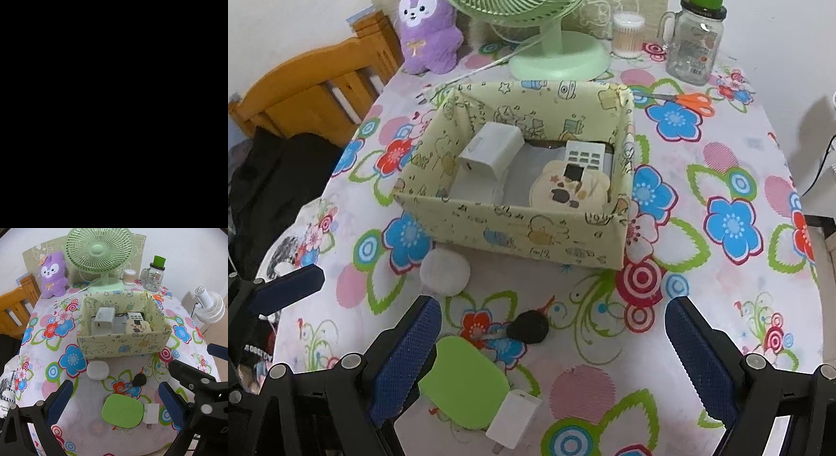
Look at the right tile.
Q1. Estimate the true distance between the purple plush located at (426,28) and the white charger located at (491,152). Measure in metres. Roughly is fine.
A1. 0.34 metres

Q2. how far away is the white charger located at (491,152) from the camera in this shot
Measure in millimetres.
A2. 275 millimetres

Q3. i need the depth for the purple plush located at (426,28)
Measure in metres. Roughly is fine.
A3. 0.40 metres

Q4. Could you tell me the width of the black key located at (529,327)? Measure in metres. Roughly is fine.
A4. 0.03 metres

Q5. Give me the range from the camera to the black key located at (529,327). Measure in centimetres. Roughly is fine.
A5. 25 centimetres

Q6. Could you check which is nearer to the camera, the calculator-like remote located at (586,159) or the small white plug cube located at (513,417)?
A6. the small white plug cube

